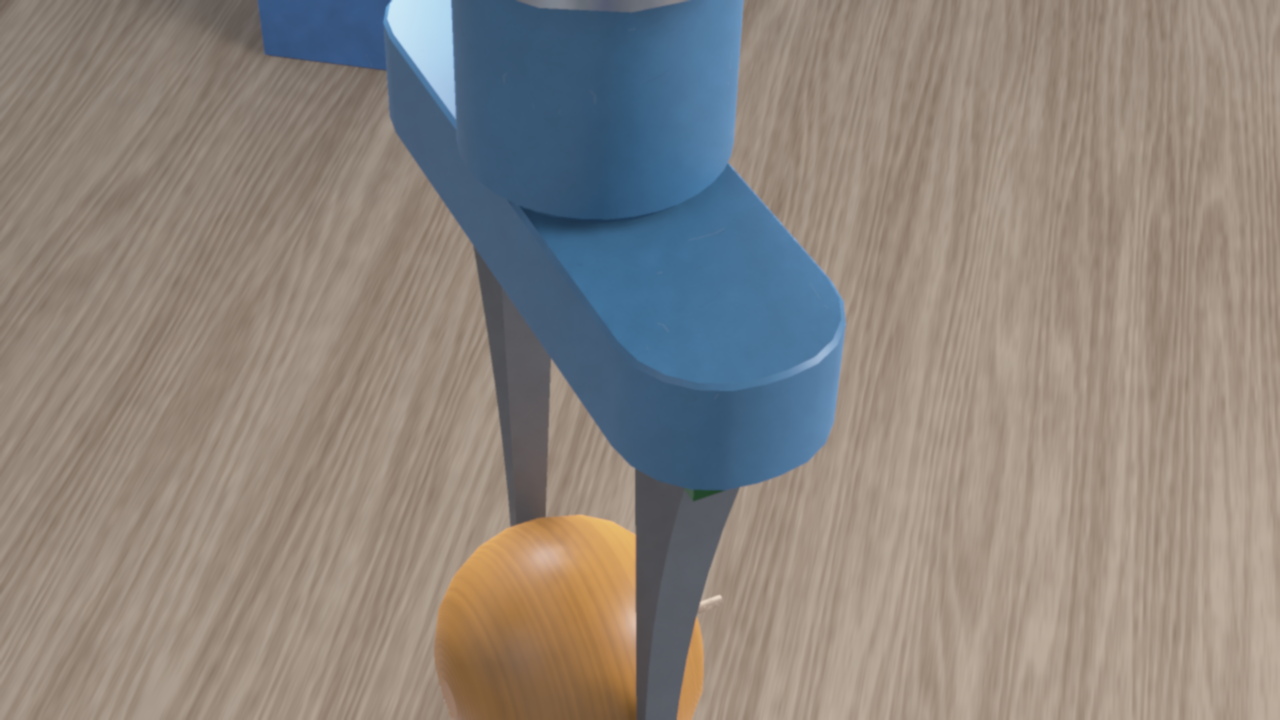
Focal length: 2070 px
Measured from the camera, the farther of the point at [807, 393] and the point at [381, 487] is the point at [381, 487].
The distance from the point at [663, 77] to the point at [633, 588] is 0.15m.
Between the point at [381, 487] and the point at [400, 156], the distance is 0.46m.
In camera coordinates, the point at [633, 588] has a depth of 0.46m.
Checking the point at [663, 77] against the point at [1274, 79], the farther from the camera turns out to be the point at [1274, 79].
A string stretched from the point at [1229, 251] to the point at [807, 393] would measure 1.68m.
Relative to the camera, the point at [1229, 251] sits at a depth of 1.95m.
